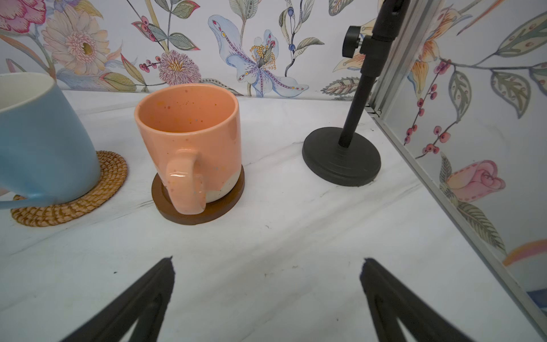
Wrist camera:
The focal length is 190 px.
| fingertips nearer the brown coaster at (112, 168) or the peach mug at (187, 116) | peach mug |
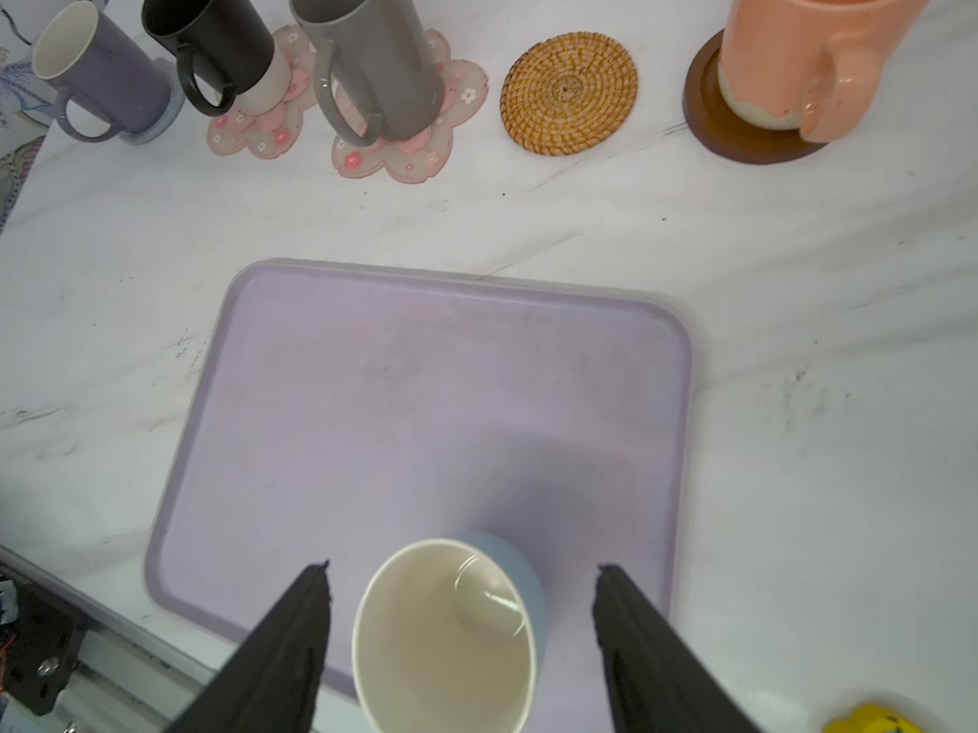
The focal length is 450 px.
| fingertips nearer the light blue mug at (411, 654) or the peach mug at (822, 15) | light blue mug |
